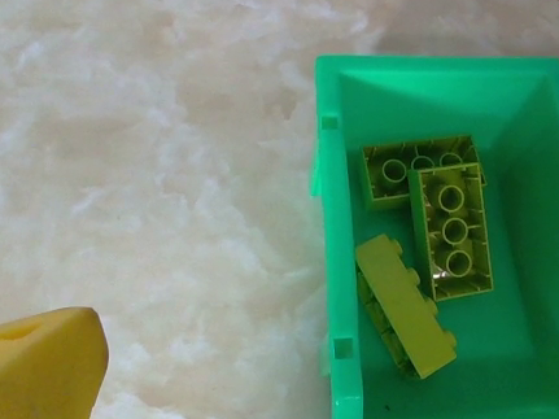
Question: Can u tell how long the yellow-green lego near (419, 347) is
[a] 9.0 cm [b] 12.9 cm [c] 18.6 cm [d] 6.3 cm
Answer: [d]

